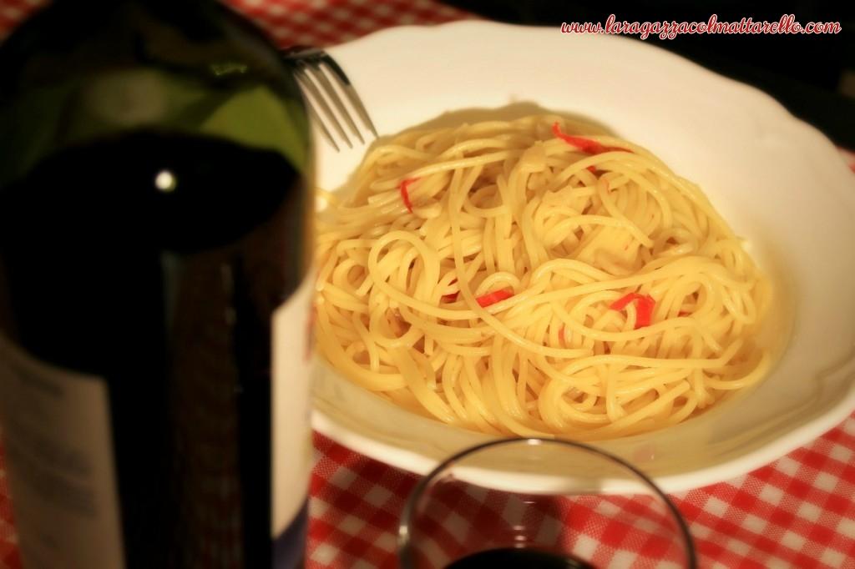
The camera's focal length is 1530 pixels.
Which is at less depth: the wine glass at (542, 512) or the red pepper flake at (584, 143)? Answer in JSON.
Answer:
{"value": "wine glass"}
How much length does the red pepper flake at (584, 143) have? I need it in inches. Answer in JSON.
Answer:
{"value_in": 1.1}
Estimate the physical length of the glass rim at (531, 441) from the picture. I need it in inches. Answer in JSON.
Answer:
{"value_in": 2.4}
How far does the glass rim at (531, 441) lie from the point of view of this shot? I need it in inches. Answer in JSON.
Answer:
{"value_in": 15.1}
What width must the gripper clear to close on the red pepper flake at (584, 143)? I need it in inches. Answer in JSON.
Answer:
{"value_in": 0.2}
